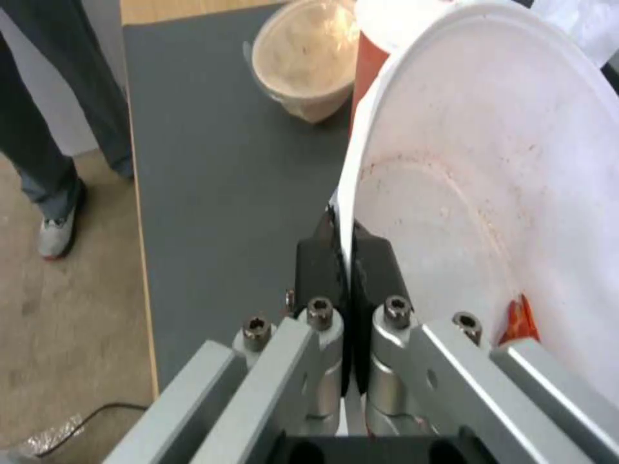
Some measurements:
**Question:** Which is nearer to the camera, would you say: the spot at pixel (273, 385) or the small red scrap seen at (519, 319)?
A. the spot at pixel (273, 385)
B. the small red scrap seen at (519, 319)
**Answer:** A.

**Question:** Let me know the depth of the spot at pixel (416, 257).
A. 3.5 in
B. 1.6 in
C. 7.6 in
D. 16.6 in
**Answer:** C.

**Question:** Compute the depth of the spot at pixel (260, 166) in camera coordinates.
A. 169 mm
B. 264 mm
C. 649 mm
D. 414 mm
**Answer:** D.

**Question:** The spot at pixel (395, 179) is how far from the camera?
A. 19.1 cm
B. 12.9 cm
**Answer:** A.

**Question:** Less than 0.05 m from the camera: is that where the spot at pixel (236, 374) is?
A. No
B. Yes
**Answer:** A.

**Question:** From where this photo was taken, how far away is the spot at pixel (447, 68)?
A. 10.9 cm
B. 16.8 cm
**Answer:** B.

